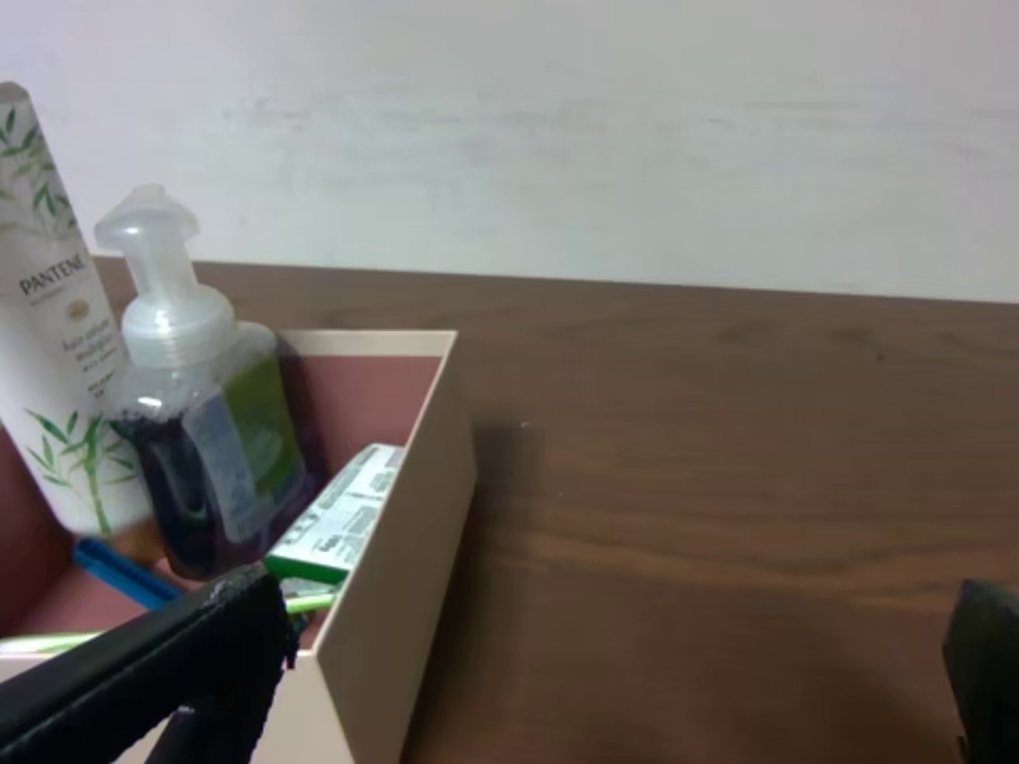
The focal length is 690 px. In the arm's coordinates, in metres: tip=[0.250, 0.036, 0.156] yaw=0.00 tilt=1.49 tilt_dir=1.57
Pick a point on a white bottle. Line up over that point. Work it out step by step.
White bottle: pixel (22, 304)
Going straight down, the gripper lands: below the image
Error right in the image ~ -0.223 m
Error up in the image ~ 0.173 m
Image right, in the arm's axes = (cos(yaw), sin(yaw)) = (cos(0.00), sin(0.00)) = (1.000, 0.000)
Image up, in the arm's axes = (-sin(yaw), cos(yaw)) = (0.000, 1.000)
Move = error right * image right + error up * image up = -0.223 * (1.000, 0.000) + 0.173 * (0.000, 1.000) = (-0.223, 0.173) m
New position = tip + move = (0.250, 0.036) + (-0.223, 0.173) = (0.027, 0.209) m
Distance to move = sqrt((-0.223)**2 + 0.173**2) = 0.282 m
Already lined up (within 0.02 m)? 0.282 >= 0.02, so no
